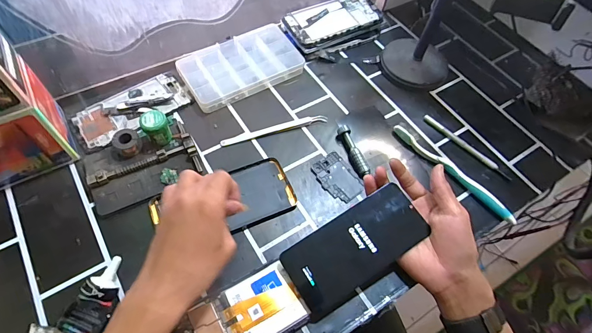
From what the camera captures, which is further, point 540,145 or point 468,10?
point 468,10

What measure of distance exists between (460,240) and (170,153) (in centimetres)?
34.4

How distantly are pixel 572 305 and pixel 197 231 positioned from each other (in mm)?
1407

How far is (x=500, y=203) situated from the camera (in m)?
0.42

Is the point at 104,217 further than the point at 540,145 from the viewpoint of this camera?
No

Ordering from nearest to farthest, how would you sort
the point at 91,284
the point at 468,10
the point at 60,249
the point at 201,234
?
1. the point at 201,234
2. the point at 91,284
3. the point at 60,249
4. the point at 468,10

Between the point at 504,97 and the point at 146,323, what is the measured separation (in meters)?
0.56

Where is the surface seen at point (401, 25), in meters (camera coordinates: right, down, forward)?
(0.188, -0.252, 0.608)

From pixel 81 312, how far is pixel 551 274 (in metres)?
1.42

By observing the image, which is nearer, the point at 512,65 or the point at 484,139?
the point at 484,139

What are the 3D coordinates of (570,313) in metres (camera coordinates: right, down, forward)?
(0.923, 0.494, 1.147)

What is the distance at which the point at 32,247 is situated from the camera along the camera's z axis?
369 mm

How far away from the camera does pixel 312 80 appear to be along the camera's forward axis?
1.733 feet

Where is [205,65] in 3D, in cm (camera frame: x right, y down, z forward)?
(-13.4, -15.0, 50.8)

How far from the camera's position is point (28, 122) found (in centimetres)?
35.5

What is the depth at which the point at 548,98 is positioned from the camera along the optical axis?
48.9 centimetres

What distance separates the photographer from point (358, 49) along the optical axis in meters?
0.57

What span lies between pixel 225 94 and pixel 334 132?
0.550ft

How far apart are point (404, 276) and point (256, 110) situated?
0.29 m

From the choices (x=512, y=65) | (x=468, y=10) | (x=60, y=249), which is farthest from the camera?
(x=468, y=10)

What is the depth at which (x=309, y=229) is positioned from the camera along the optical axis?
1.316ft

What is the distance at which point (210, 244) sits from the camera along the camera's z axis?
29.0cm

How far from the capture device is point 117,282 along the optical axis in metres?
0.35
